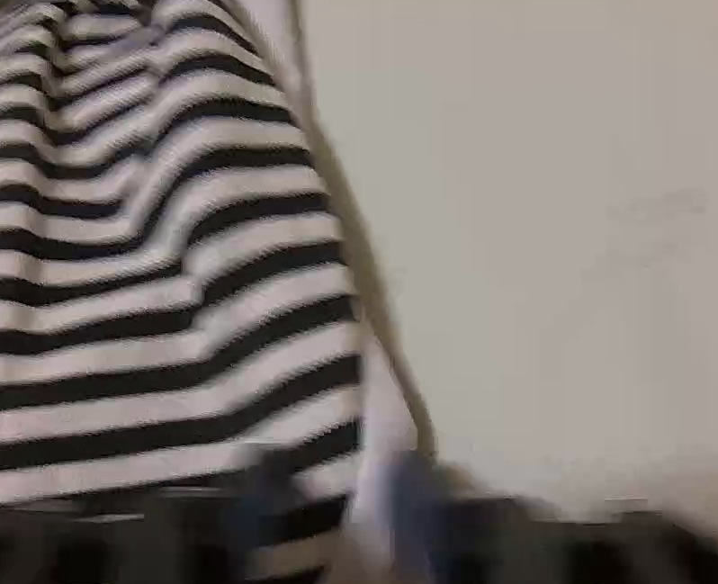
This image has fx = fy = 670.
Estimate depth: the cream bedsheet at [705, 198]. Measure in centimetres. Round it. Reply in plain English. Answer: Its depth is about 19 centimeters.
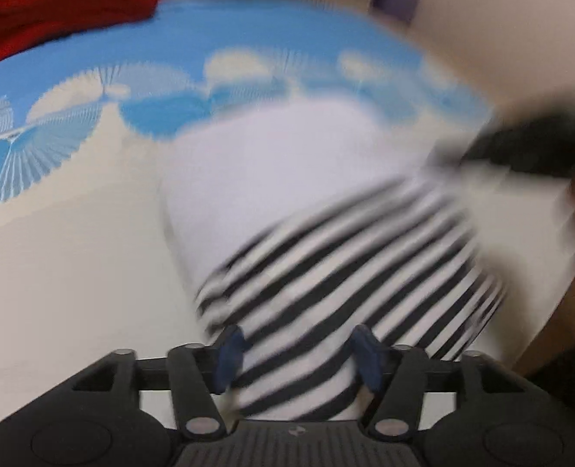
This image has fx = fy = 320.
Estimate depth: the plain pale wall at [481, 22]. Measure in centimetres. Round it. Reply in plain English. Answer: Its depth is about 100 centimeters.
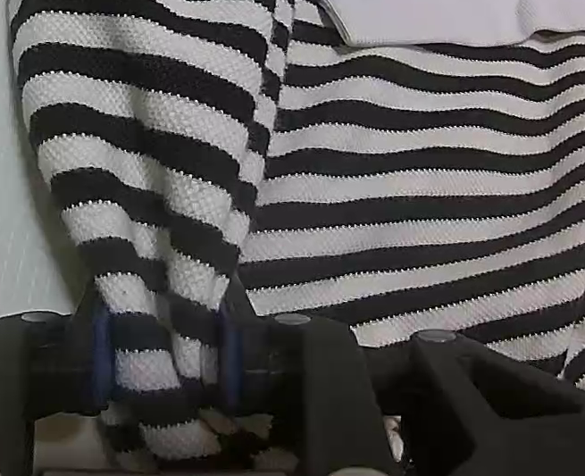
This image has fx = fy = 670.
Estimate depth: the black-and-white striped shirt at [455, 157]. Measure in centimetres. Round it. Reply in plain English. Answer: Its depth is about 23 centimeters.
